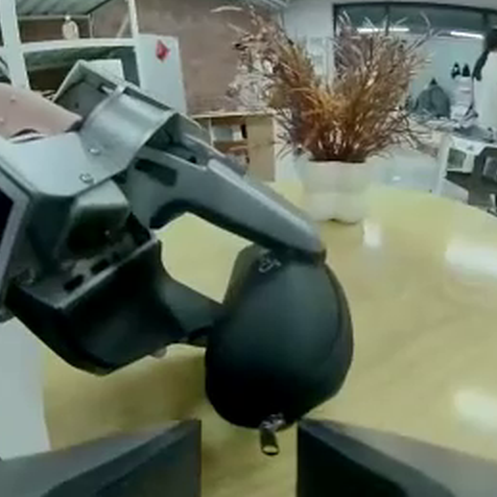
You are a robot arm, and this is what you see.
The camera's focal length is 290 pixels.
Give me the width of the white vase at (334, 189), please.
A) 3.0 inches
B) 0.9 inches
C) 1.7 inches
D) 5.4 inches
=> A
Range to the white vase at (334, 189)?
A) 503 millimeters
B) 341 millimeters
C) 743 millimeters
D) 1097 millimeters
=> B
